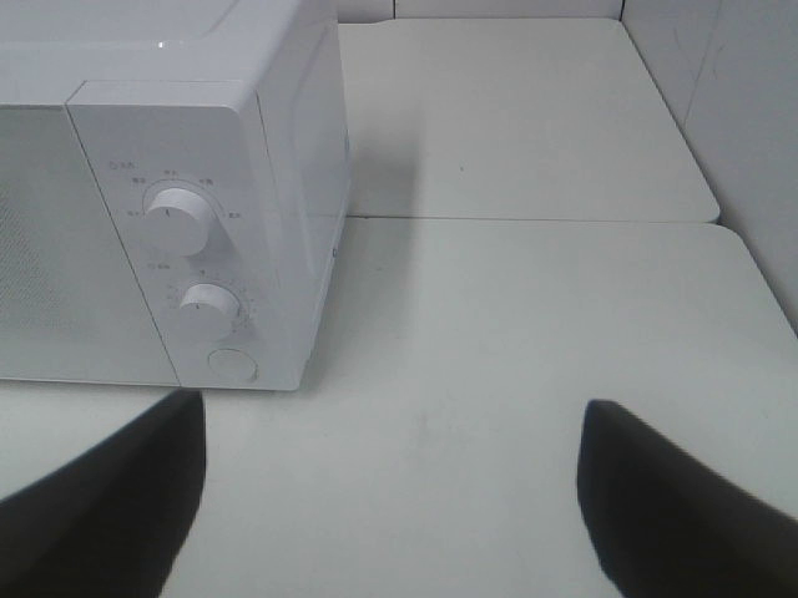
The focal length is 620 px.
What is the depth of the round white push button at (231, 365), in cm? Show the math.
True span ≈ 3.4 cm
Edge pixels: (210, 365), (256, 365)
Apparent span = 256 - 210 = 46 px
Distance from the camera = focal length · true span / apparent span = 620 · 3.4 / 46 = 45.8 cm
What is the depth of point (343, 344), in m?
0.525
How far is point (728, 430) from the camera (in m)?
0.449
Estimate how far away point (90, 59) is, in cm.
36.0
